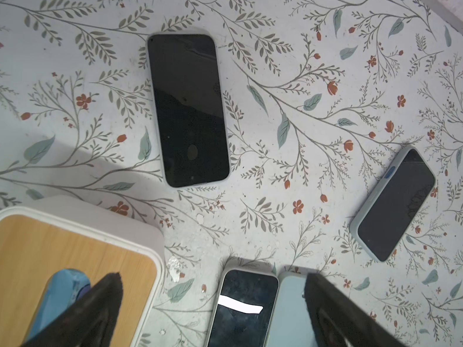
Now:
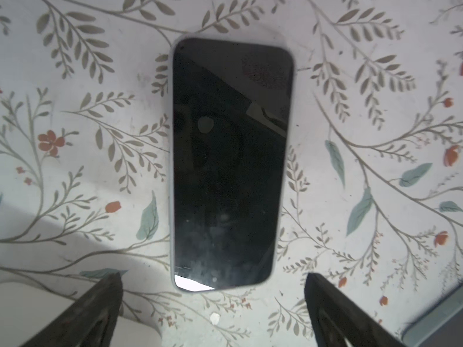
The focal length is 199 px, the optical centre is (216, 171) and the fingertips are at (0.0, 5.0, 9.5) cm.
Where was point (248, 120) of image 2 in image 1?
[195, 75]
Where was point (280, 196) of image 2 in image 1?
[224, 122]
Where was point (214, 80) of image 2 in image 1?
[171, 54]
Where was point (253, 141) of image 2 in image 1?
[200, 87]
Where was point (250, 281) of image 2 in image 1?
[217, 178]
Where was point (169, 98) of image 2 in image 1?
[148, 69]
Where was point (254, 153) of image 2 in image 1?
[202, 94]
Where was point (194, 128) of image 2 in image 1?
[165, 84]
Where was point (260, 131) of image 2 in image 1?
[204, 82]
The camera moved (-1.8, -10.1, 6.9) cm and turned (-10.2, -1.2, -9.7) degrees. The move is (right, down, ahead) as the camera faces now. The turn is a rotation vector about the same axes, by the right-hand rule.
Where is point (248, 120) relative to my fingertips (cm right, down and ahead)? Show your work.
In image 1: (195, 75)
Lens distortion: small, but non-square pixels can throw off triangulation
Depth by eye ≈ 11.2 cm
Right of the camera ≈ 1.8 cm
Down from the camera ≈ -2.7 cm
Offset = (right, down, depth) − fingertips = (1.8, -2.7, 11.2) − (0.0, 5.0, 9.5) = (1.8, -7.7, 1.7) cm
Between the fingers? no
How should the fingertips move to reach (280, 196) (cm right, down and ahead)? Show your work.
In image 1: (224, 122)
Lens distortion: small
Without the rotation = (224, 122) rotated by (10.2, 1.2, 9.7) degrees = (241, 85)
Shift in y = 85 − 196 = -111 px
Pixels from centre = 85 − 171 = -86 px
Depth = (focal length × move down − pixels from centre × move ahead) ÷ shift = (199 × (-10.1) − (-86) × 6.9) ÷ (-111) = (-2009.9 − (-593.4)) ÷ (-111) = -1416.5 ÷ (-111) = 12.8 cm
Right of the camera = (x − centre x) × depth ÷ focal length = (280 − 216) × 12.8 ÷ 199 = 4.1 cm
Down from the camera = (y − centre y) × depth ÷ focal length = (196 − 171) × 12.8 ÷ 199 = 1.6 cm
Offset = (right, down, depth) − fingertips = (4.1, 1.6, 12.8) − (0.0, 5.0, 9.5) = (4.1, -3.4, 3.3) cm
Between the fingers? no
